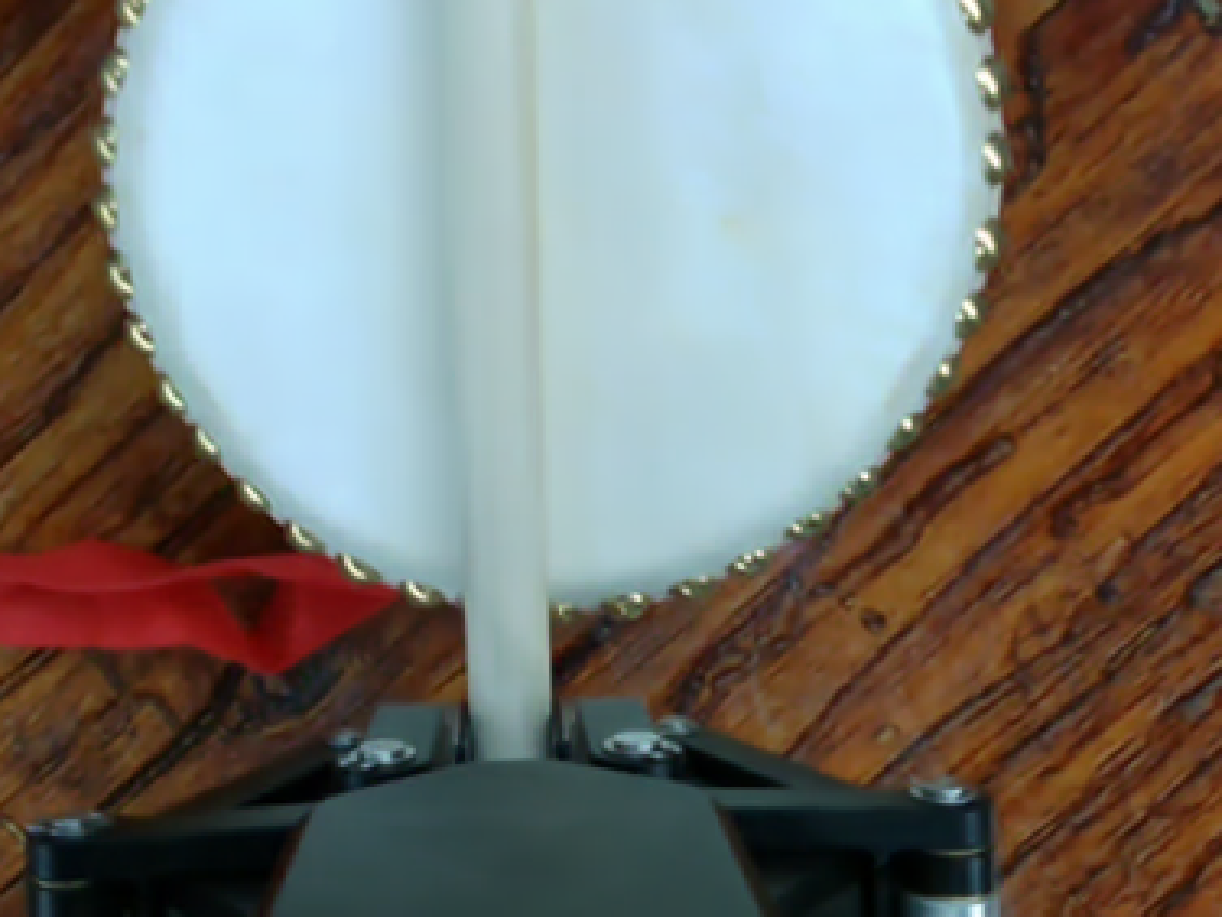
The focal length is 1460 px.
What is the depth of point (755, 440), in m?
0.267
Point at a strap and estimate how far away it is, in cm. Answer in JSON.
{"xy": [92, 593], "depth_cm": 38.1}
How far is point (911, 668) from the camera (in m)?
0.397
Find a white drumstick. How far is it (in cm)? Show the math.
Pixel: (489, 86)
Opposite edges: (454, 253), (535, 250)
Size in pixels = sqrt((535 - 454)^2 + (253 - 250)^2) = 81 px
Actual size: about 1.2 cm
Depth = focal length * actual size / size in pixels = 1460 * 1.2 / 81 = 21.6 cm
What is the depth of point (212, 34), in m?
0.255
